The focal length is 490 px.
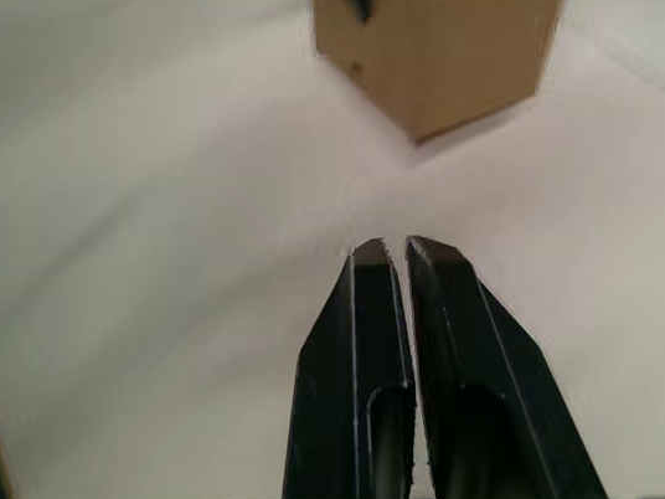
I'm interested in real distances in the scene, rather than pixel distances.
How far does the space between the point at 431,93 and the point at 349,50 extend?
5.2 centimetres

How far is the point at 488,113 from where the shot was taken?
0.794 feet

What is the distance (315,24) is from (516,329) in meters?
0.23

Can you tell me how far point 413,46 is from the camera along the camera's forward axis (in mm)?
200

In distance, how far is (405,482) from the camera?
2.69 inches

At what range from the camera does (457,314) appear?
0.07 meters

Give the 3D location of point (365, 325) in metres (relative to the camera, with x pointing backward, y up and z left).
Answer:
(-0.069, -0.011, -0.005)

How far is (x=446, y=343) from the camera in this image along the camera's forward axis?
0.218 ft

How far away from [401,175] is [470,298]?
184 mm

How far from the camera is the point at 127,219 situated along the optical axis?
0.24 metres

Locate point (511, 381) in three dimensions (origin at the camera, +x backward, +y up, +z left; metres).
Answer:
(-0.062, -0.017, -0.023)

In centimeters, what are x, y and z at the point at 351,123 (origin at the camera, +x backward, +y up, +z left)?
(-26.7, 7.0, -1.0)

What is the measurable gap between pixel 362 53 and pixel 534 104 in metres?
0.11

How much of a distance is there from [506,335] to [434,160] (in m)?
0.20

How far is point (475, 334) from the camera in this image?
67 mm

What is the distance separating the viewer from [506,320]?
0.07 m

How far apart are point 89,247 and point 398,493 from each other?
207 mm

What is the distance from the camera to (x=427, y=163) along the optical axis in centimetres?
25.3
